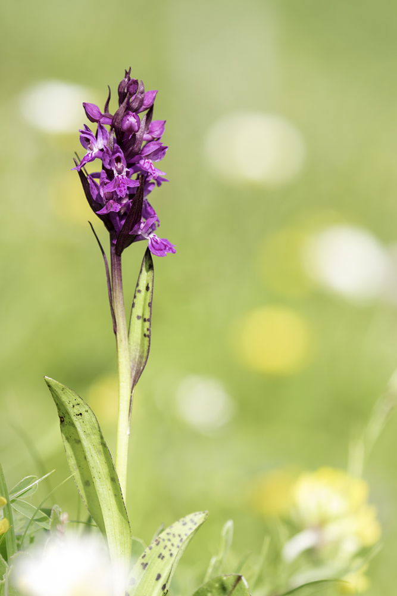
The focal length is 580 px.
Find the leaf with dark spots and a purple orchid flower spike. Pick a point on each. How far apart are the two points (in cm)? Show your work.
Leaf with dark spots: pixel (93, 469), depth ≈ 17.8 cm
Purple orchid flower spike: pixel (125, 165), depth ≈ 18.3 cm
Gap across the image ≈ 9.5 cm
Depth gap = 18.3 − 17.8 = 0.5 cm
Straight-line distance = √(gap across the image² + depth gap²) = √(9.5² + 0.5²) = 9.5 cm
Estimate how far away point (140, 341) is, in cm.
19.3
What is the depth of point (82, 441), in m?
0.18
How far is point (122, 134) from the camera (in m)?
0.19
